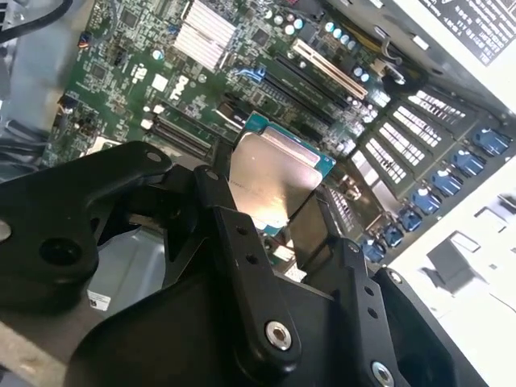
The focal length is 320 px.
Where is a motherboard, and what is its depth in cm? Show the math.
Position in the image: (171, 74)
Edge pixels: (70, 83), (381, 71)
Apparent span = sqrt((381 - 70)^2 + (83 - 71)^2) = 311 px
True span: about 30.2 cm
Distance = focal length * true span / apparent span = 320 * 30.2 / 311 = 31.1 cm
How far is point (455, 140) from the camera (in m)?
0.240
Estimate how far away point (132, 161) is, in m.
0.097
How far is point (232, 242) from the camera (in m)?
0.081
